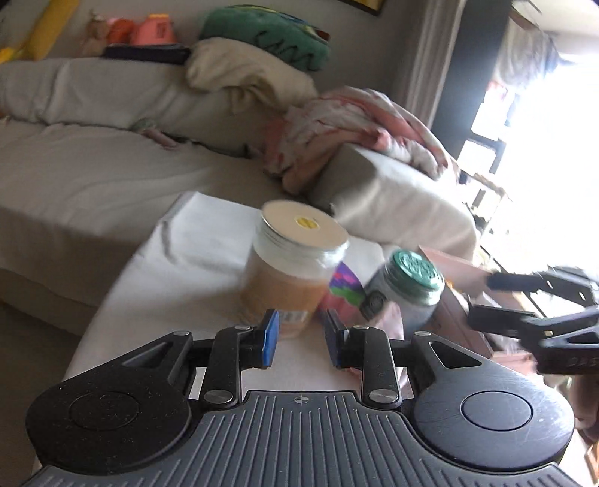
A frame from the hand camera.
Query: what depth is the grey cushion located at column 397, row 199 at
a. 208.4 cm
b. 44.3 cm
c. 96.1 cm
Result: b
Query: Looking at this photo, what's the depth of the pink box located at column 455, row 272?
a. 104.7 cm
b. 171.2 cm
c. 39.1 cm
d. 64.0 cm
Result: c
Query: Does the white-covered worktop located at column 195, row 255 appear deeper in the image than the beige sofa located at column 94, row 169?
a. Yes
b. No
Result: b
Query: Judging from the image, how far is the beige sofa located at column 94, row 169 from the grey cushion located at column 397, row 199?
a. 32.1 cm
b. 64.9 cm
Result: b
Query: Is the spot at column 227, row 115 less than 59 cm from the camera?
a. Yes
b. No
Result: b
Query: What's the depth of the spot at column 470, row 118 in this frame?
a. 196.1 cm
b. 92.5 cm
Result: b
